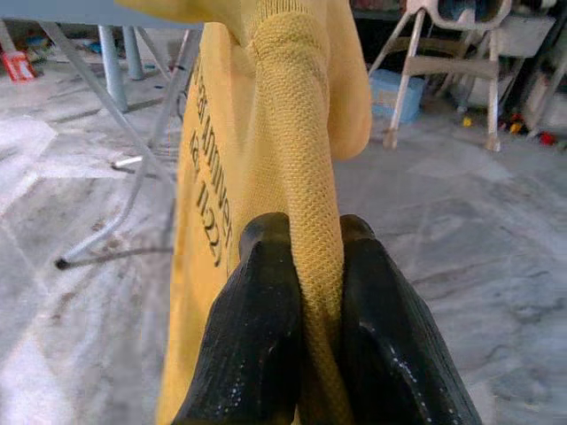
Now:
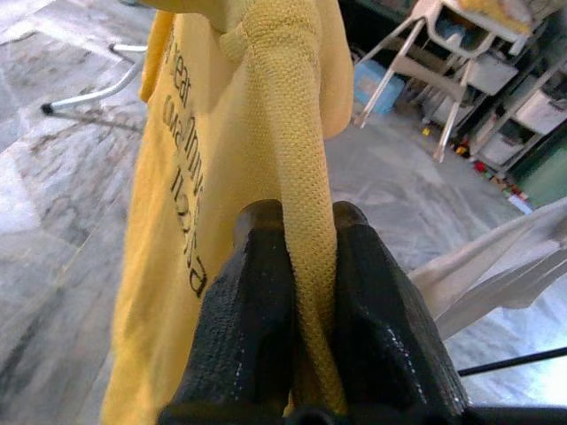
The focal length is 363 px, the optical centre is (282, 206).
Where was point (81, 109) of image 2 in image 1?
[96, 248]
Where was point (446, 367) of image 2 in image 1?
on the gripper
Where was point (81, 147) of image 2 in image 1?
[102, 294]
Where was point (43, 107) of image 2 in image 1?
[58, 262]
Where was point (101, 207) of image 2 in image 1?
[136, 364]
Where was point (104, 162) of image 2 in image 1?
[130, 303]
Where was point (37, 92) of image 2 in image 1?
[50, 246]
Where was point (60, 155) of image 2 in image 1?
[83, 312]
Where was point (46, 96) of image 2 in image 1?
[59, 247]
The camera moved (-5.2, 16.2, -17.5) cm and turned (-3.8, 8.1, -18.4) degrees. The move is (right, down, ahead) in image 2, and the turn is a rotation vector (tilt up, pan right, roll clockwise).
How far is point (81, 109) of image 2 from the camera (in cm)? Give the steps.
In image 1: (96, 248)
Lens distortion: small
Corrected for the turn = (96, 248) rotated by (3.8, -8.1, 18.4) degrees = (26, 152)
Disparity in x = 26 − 81 = -55 px
Pixels from centre = 26 − 282 = -256 px
Depth = (focal length × move right − pixels from centre × move ahead) / disparity = (363 × (-5.2) − (-256) × (-17.5)) / (-55) = (-1887.6 − 4480) / (-55) = -6367.6 / (-55) = 115.8 cm
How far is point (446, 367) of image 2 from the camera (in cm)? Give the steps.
In image 1: it moves with the camera, so can't triangulate
Depth by eye ≈ 6.3 cm
